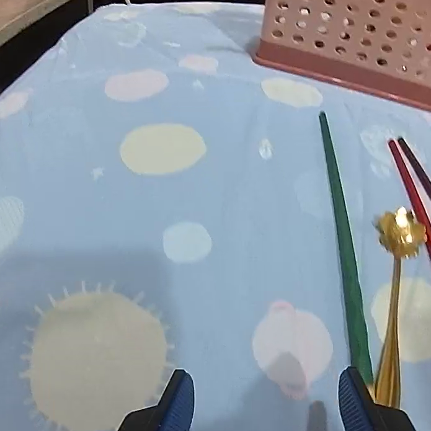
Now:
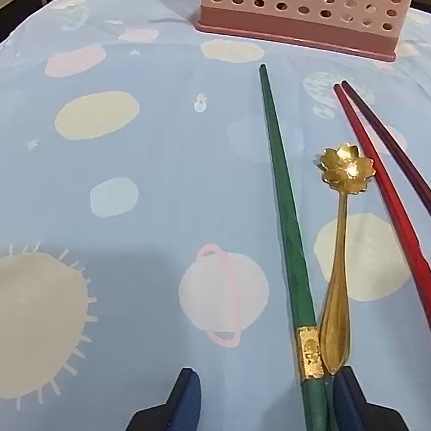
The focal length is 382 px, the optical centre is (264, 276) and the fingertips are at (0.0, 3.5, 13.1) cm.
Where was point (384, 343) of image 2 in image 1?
[426, 400]
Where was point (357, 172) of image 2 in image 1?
[412, 239]
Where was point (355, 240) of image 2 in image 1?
[406, 304]
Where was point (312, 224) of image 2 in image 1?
[370, 287]
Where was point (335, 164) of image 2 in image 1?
[392, 228]
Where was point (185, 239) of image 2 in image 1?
[257, 293]
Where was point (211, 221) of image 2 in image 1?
[280, 277]
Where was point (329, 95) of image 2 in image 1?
[385, 151]
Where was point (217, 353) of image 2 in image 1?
[286, 403]
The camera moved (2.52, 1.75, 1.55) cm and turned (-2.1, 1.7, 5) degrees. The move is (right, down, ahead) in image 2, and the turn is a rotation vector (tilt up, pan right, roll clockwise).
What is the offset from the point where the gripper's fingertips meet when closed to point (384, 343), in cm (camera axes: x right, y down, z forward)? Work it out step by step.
Same point in image 1: (426, 400)
Lens distortion: too large to triangulate
Estimated depth: about 14.0 cm
Right of the camera: about 4.6 cm
Down from the camera: about 2.6 cm
Offset = (right, down, depth) - fingertips = (4.6, 2.6, 14.0) - (0.0, 3.5, 13.1) = (4.6, -0.9, 0.9) cm
Would closing now pinch that exact spot? maybe
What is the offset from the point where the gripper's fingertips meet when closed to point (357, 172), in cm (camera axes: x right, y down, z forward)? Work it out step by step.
Same point in image 1: (412, 239)
Lens distortion: large, but it mostly cancels out here
With the camera's turn undone = (412, 239) rotated by (2.1, -1.7, -5) degrees = (395, 213)
Shift in y = 213 - 172 = 41 px
Pixels from centre = 213 - 276 = -63 px
Depth = (focal length * move down - pixels from centre * move ahead) / shift = (382 * 1.75 - (-63) * 1.55) / 41 = (668.5 - (-97.65)) / 41 = 766.15 / 41 = 18.7 cm
Right of the camera: about 4.8 cm
Down from the camera: about -5.3 cm
Offset = (right, down, depth) - fingertips = (4.8, -5.3, 18.7) - (0.0, 3.5, 13.1) = (4.8, -8.8, 5.6) cm
Would closing now pinch that exact spot? no
